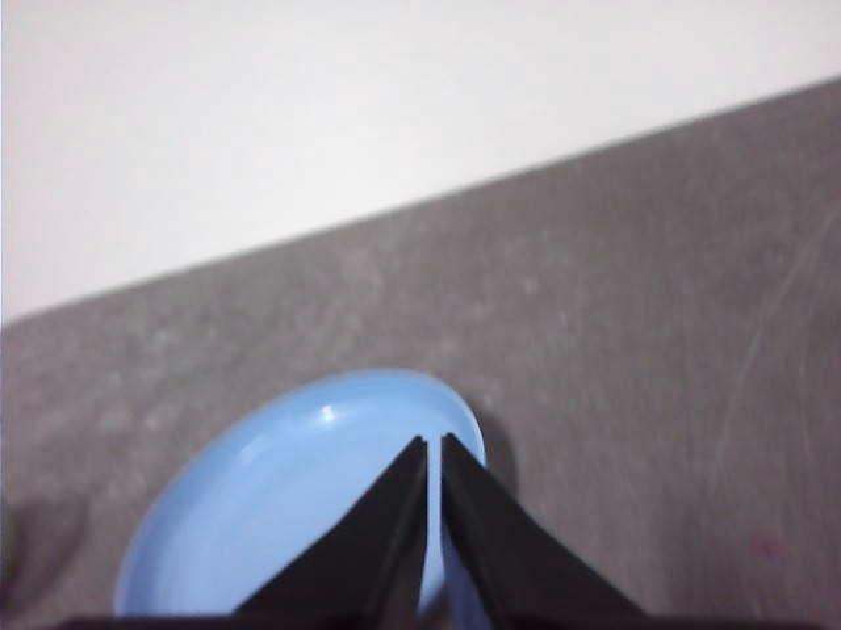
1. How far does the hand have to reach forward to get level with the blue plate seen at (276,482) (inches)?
Estimated 7.5 inches.
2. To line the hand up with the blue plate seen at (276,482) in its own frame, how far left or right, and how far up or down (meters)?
The gripper should go 0.093 meters left and 0.151 meters down.
